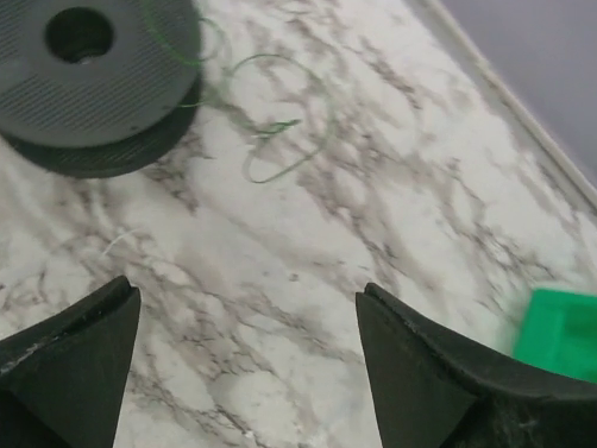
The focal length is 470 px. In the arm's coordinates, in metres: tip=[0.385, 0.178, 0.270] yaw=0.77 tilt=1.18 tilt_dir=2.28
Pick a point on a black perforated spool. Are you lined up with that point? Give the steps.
Black perforated spool: at (63, 40)
Going straight down, the gripper lands at: (215, 349)
Gap right in the picture ≈ -0.137 m
Gap up in the picture ≈ 0.251 m
Picture right, in the arm's axes = (cos(yaw), sin(yaw)) = (cos(0.77), sin(0.77)) = (0.718, 0.696)
Picture up, in the arm's axes = (-sin(yaw), cos(yaw)) = (-0.696, 0.718)
Move = gap right · picture right + gap up · picture up = -0.137 · (0.718, 0.696) + 0.251 · (-0.696, 0.718) = (-0.273, 0.085) m
Goal = tip + move = (0.385, 0.178) + (-0.273, 0.085) = (0.112, 0.263) m
Length of the move = √((-0.273)² + 0.085²) = 0.286 m
Lined up (within 0.02 m)? 0.286 ≥ 0.02, so no
